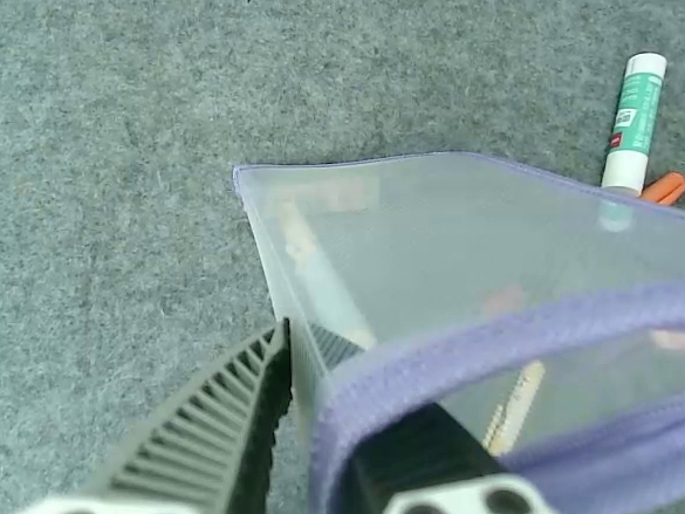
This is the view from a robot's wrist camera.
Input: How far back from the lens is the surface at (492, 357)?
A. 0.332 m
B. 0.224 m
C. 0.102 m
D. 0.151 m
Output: C. 0.102 m
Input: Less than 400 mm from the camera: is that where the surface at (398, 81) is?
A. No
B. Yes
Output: B. Yes
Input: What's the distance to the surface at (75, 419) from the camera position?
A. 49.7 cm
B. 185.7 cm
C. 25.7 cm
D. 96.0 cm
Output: C. 25.7 cm
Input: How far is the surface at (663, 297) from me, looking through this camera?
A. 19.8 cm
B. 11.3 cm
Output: B. 11.3 cm
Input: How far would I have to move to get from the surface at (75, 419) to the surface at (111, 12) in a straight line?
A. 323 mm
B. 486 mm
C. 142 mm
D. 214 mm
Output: D. 214 mm
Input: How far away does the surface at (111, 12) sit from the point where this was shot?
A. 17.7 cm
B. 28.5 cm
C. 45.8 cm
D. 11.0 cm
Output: B. 28.5 cm
